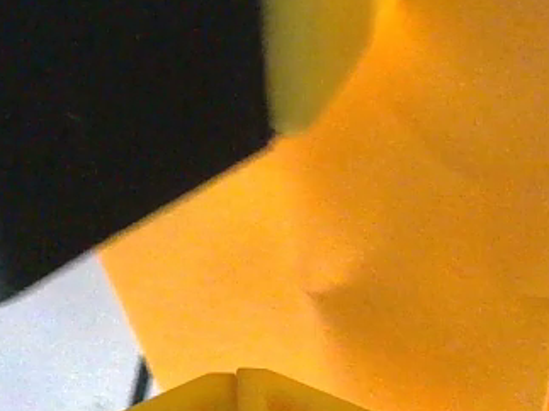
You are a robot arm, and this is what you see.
distance from camera to the point at [65, 230]:
6.7 cm
camera-to-point at [60, 292] distance:
14.8 cm
depth offset the point at [456, 264] relative to the point at [177, 124]:
3.2 cm
the point at [14, 272] range from camera:
6.6 cm
the point at [276, 350] distance to camera:
11.8 cm
